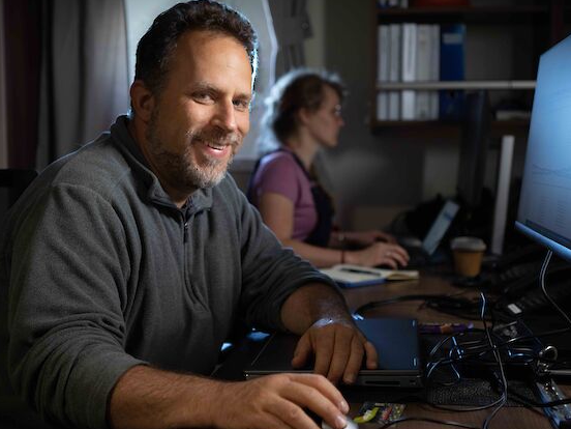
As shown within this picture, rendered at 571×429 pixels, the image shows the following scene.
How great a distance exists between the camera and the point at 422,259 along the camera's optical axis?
7.38 feet

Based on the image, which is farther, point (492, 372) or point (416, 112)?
point (416, 112)

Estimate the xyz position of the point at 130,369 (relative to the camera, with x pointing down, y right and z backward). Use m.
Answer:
(0.20, -0.20, -0.93)

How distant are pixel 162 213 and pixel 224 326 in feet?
0.95

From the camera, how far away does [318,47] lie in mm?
3315

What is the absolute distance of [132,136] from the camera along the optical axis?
135 cm

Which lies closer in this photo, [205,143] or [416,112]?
[205,143]

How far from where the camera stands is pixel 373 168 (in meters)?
3.37

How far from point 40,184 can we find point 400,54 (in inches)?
84.7

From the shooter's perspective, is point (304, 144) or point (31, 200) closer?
point (31, 200)

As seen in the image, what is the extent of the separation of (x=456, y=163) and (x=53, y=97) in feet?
5.96

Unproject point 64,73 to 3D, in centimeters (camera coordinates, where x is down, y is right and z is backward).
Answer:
(-60, -94, -312)

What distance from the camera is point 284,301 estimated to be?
1.41 m

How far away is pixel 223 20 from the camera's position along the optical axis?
131 cm

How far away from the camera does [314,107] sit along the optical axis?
9.16 ft

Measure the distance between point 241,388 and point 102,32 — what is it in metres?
2.59

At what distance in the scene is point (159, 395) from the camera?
89 cm

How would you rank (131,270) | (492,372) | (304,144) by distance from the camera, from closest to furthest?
(492,372)
(131,270)
(304,144)

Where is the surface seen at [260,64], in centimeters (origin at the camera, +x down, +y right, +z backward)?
(-70, -12, -337)

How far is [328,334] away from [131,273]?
1.14 feet

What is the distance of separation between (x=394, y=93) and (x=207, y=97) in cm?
189

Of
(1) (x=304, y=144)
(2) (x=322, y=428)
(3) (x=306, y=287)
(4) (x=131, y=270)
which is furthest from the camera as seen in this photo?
(1) (x=304, y=144)

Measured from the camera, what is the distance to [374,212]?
339cm
